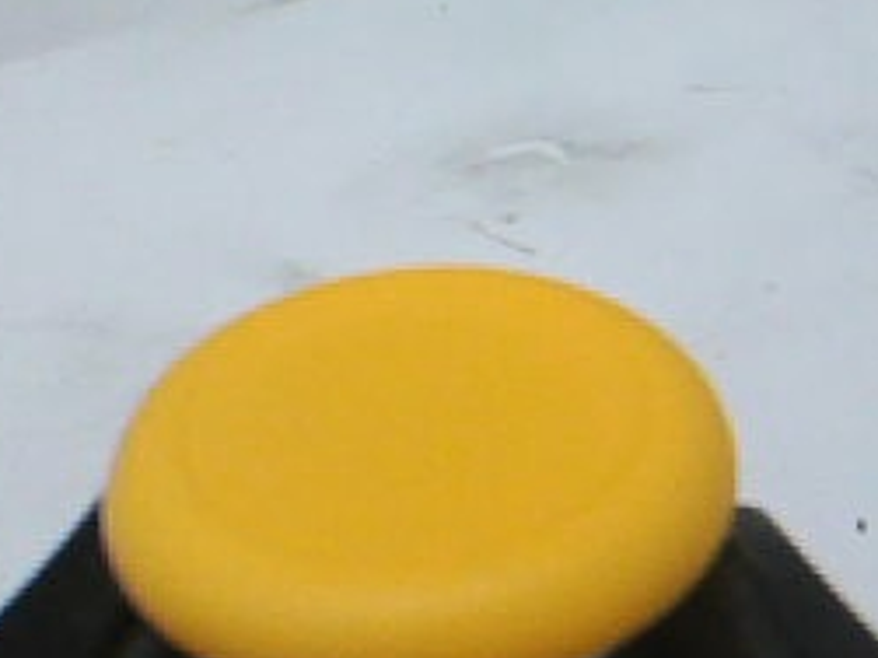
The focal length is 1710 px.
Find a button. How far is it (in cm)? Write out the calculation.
Location: (407, 495)
Endpoints: (106, 495), (732, 495)
Apparent span = 732 − 106 = 626 px
Real span ≈ 3.8 cm
Distance = focal length × real span ÷ apparent span = 1710 × 3.8 ÷ 626 = 10.4 cm
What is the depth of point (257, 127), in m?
0.26
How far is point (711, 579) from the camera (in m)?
0.11
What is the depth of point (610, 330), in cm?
11.3
